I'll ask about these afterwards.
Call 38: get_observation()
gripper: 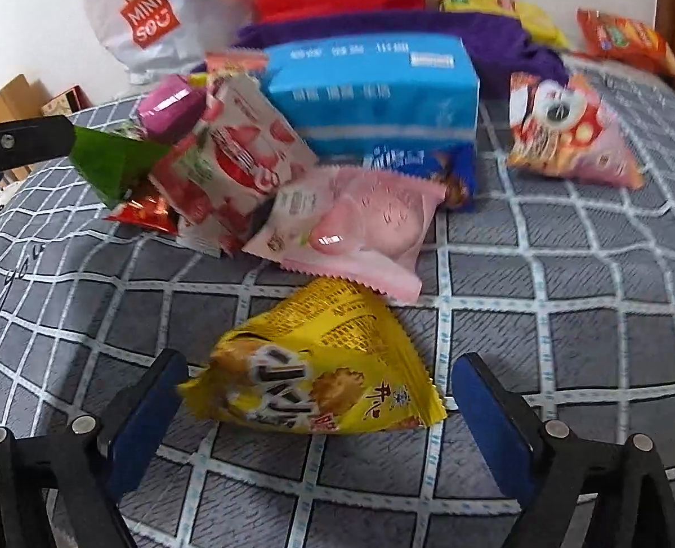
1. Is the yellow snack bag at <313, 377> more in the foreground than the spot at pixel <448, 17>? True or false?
true
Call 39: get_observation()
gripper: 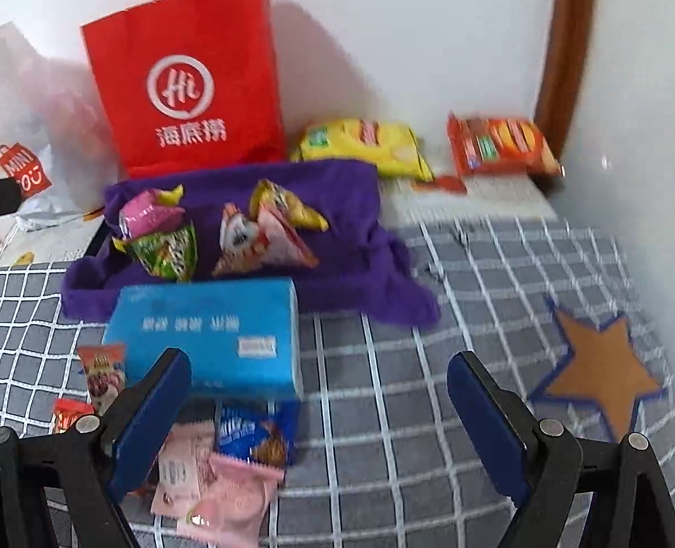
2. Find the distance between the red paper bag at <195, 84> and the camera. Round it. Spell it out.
thirty-four centimetres
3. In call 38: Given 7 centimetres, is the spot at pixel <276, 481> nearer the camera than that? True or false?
false
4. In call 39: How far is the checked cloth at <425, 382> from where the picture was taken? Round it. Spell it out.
twenty-seven centimetres
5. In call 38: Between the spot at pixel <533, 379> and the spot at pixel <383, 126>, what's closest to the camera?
the spot at pixel <533, 379>
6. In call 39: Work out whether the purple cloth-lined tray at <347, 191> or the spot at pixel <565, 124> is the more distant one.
the spot at pixel <565, 124>
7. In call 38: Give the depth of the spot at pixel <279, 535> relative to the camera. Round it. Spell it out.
ten centimetres
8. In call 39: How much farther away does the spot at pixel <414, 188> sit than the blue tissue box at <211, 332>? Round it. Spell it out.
twenty-two centimetres
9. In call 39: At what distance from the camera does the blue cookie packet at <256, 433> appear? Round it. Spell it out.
twenty-three centimetres
